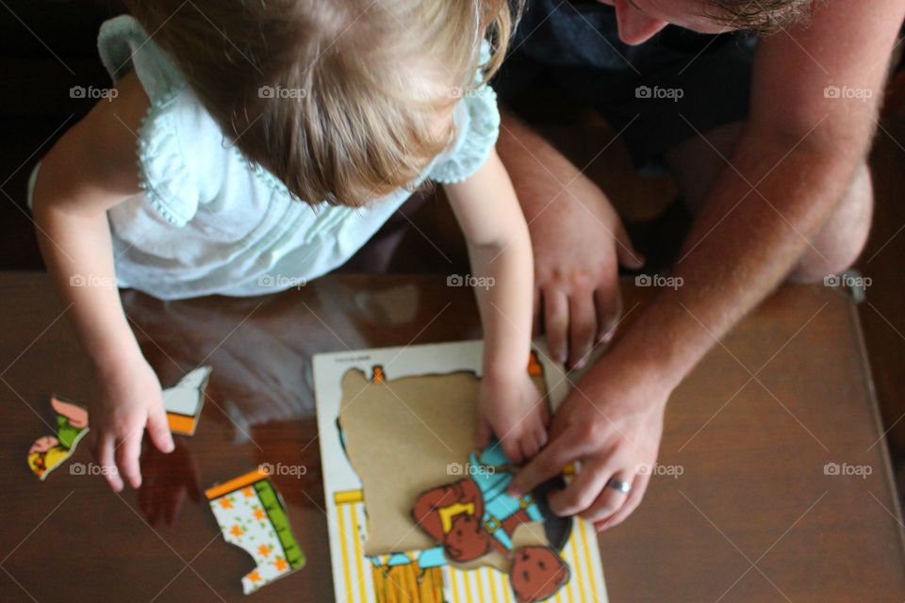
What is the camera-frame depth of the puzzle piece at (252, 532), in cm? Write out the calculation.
Edge pixels: (235, 477), (276, 580)
Physical size parallel to the image plane ≈ 11.1 cm
Apparent size = √((276 - 235)² + (580 - 477)²) = 111 px
Focal length ≈ 790 px
Depth = focal length · physical size / apparent size = 790 · 11.1 / 111 = 79.0 cm
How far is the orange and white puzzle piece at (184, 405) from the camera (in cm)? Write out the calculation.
Edge pixels: (200, 366), (182, 435)
Physical size parallel to the image plane ≈ 7.6 cm
Apparent size = √((200 - 182)² + (435 - 366)²) = 71 px
Depth = focal length · physical size / apparent size = 790 · 7.6 / 71 = 84.6 cm
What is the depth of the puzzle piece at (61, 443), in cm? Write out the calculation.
Edge pixels: (74, 403), (41, 480)
Physical size parallel to the image plane ≈ 8.6 cm
Apparent size = √((74 - 41)² + (480 - 403)²) = 84 px
Depth = focal length · physical size / apparent size = 790 · 8.6 / 84 = 80.9 cm
